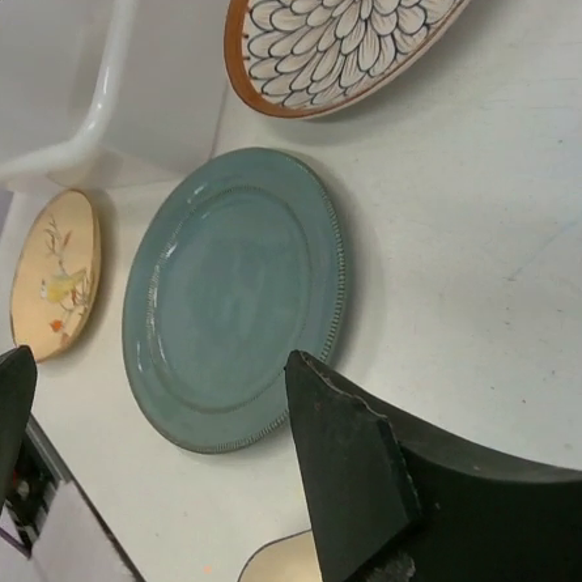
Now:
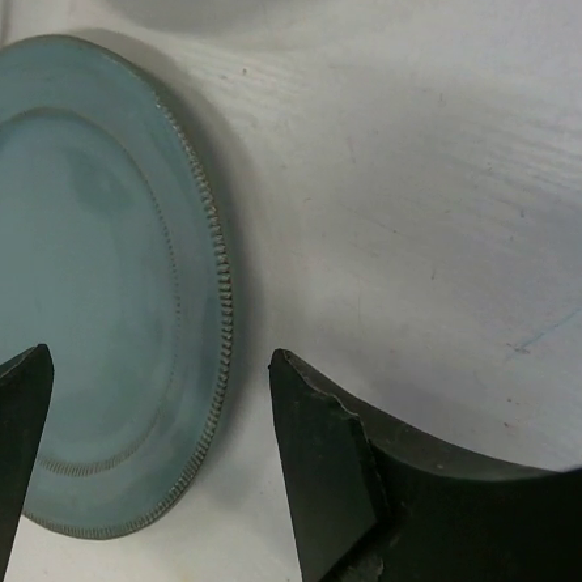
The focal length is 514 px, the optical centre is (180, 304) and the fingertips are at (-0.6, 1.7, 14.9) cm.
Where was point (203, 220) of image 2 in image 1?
[333, 245]
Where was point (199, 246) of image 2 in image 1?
[329, 262]
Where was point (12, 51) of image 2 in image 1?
[219, 159]
